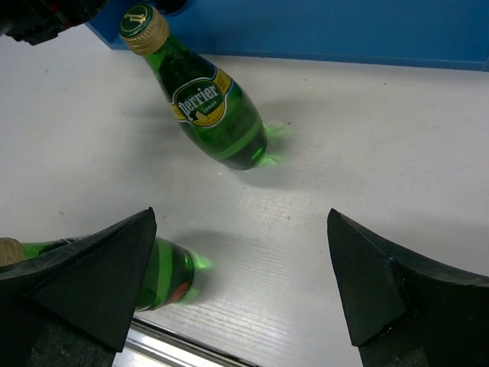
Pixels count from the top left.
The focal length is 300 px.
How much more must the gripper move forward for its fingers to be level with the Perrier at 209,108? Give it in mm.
109 mm
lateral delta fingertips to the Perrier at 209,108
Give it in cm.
left 2.7 cm
